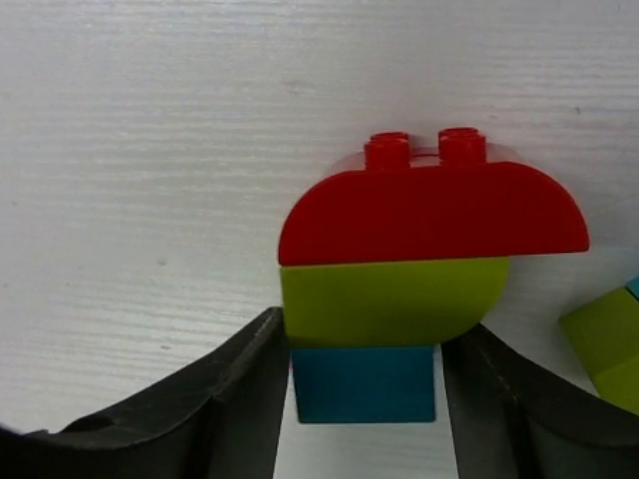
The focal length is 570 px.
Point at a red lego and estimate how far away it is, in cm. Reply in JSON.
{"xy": [399, 202], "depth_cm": 11.1}
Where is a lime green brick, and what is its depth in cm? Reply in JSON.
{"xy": [399, 302], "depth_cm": 11.9}
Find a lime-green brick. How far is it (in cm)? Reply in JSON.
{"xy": [636, 366], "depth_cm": 11.8}
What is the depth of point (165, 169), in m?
0.146
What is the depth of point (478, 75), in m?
0.133
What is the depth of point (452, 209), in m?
0.110
